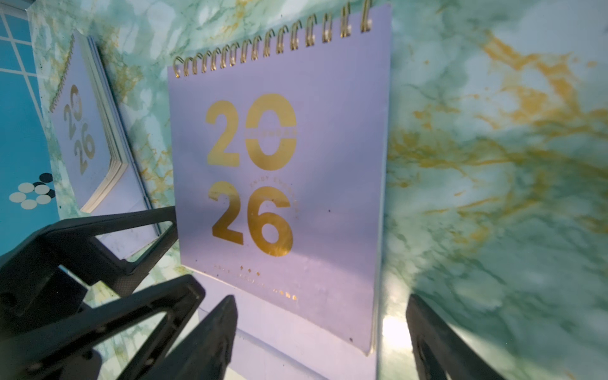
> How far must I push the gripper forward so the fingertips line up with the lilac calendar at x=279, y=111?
Estimated 0.051 m.
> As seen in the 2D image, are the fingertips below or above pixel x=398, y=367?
In the 2D image, the fingertips are above pixel x=398, y=367.
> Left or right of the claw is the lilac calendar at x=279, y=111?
Pretty sure it's left.
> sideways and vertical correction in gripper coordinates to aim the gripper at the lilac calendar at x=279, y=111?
Shift 0.019 m to the left and 0.071 m up.
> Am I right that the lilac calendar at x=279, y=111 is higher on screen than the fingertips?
Yes.
